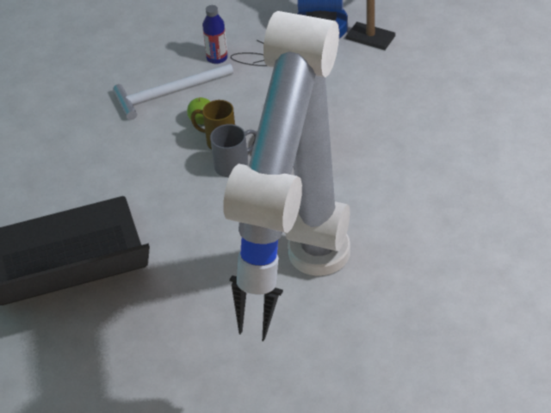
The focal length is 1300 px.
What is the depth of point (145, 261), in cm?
275.8
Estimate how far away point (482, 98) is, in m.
3.123
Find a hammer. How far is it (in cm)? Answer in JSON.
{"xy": [165, 89], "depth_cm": 317.9}
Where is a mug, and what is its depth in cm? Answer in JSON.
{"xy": [230, 148], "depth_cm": 291.8}
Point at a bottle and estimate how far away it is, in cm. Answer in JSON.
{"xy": [214, 36], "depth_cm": 320.5}
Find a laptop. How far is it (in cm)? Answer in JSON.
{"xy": [68, 247], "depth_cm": 284.4}
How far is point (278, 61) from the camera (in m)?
2.310
